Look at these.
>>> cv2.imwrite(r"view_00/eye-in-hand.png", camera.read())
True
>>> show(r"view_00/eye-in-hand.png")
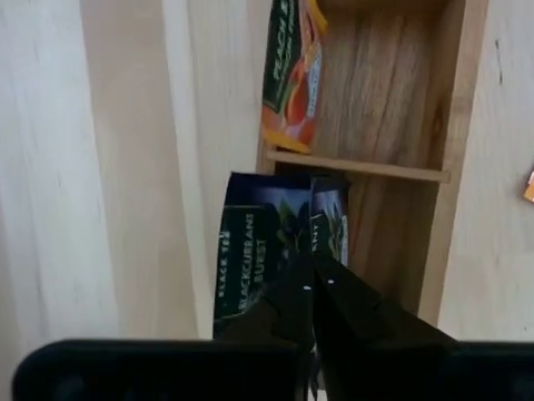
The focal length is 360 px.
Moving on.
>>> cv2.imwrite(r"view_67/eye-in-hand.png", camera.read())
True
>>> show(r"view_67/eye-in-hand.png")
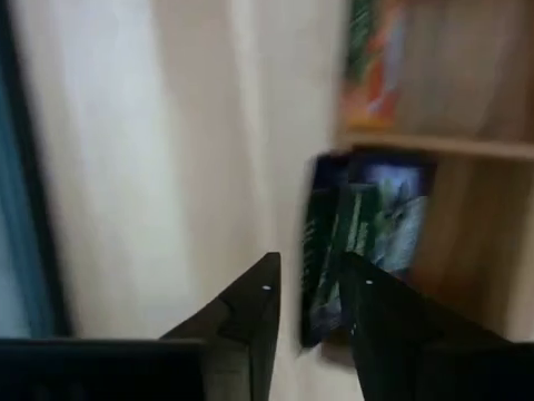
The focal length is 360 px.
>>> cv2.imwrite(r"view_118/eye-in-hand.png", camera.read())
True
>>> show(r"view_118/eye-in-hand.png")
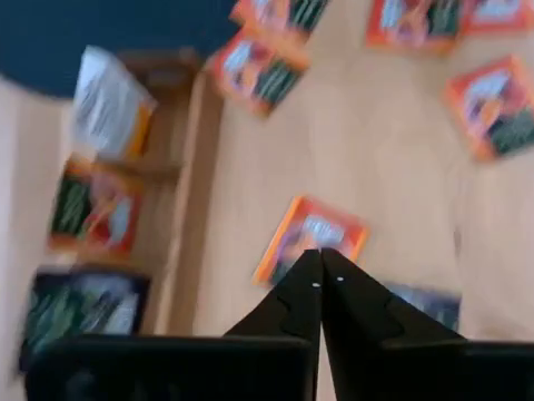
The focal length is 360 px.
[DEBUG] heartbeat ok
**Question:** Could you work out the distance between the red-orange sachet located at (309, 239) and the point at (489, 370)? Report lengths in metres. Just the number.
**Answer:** 0.247

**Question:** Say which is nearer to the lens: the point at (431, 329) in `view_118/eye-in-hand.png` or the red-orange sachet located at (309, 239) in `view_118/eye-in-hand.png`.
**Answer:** point at (431, 329) in `view_118/eye-in-hand.png`

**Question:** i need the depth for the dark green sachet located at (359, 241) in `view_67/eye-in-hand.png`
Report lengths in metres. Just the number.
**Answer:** 0.125

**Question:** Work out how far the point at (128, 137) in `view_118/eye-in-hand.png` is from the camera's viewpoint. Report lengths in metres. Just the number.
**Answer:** 0.296

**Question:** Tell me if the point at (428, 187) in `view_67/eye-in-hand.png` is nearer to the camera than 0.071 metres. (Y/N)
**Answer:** N

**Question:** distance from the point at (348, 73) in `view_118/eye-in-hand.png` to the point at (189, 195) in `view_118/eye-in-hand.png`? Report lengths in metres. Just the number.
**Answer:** 0.173

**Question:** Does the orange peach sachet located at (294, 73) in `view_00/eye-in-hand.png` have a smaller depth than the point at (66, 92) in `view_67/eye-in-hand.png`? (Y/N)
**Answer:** Y

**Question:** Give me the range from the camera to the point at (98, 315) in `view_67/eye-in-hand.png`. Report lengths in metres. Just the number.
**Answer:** 0.249

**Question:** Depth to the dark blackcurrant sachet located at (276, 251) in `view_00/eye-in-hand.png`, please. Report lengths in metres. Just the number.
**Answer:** 0.129

